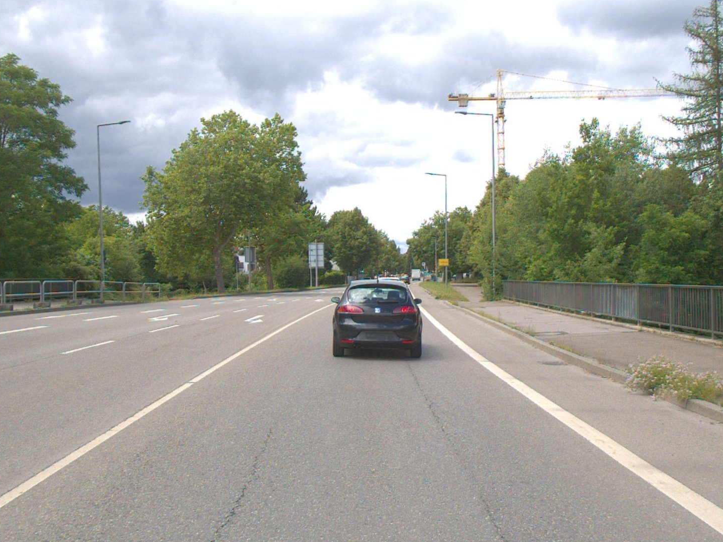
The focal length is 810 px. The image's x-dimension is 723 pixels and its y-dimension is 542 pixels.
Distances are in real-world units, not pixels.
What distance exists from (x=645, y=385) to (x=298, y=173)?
59.9 metres

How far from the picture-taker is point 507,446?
7.31m

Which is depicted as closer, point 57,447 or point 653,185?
point 57,447

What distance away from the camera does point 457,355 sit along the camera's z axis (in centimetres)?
1603

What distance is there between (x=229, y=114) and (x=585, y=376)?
58483 mm

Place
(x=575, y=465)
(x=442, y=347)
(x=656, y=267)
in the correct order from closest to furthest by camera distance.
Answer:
(x=575, y=465) < (x=442, y=347) < (x=656, y=267)

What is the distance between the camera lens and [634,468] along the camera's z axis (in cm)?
645

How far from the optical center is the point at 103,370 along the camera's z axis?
12.9 metres

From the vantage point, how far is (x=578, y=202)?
37461 millimetres

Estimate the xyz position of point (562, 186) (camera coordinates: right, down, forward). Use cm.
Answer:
(942, -377, 3773)

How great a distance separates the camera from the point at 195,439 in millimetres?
7570

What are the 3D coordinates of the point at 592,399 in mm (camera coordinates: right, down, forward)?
(2947, 1557, 10263)

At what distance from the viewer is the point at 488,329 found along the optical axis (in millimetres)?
23181

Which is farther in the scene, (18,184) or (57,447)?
(18,184)

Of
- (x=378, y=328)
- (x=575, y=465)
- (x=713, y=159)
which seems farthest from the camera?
(x=713, y=159)

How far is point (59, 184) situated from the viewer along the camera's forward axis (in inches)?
1711

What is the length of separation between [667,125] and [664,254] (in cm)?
853

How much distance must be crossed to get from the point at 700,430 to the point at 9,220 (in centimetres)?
3946

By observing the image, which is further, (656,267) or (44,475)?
(656,267)

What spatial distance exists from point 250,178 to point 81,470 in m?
57.5

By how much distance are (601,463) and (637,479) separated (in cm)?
59

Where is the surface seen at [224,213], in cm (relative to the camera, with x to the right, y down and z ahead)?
(-1102, -441, 6504)

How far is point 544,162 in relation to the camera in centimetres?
4100
